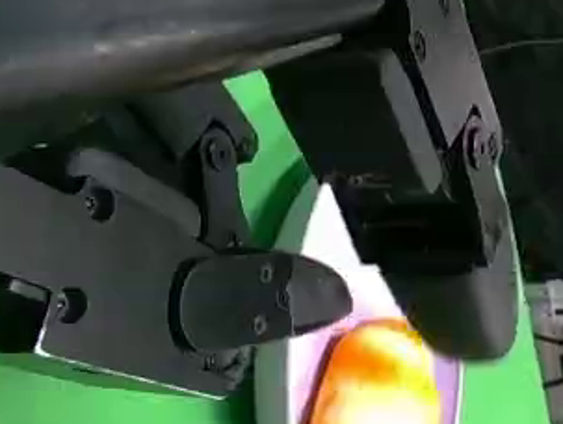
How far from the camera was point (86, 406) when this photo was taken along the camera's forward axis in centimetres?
19.4

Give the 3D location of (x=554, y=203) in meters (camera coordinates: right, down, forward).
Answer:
(0.383, -0.012, 0.989)

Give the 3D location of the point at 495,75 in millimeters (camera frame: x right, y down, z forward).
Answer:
(282, -182, 941)

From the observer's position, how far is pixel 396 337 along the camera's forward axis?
31.3 cm

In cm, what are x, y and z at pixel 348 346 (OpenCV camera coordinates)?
(2.8, 5.6, 30.2)

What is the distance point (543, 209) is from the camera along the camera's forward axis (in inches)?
39.41

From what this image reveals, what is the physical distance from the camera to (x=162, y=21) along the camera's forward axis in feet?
0.228

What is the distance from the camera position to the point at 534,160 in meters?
0.973

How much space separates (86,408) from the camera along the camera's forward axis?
0.194 metres

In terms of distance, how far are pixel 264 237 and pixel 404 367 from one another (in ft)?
0.271

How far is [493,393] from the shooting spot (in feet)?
1.800

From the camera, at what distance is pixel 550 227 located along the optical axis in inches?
39.79

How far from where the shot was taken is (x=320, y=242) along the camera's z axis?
0.298m
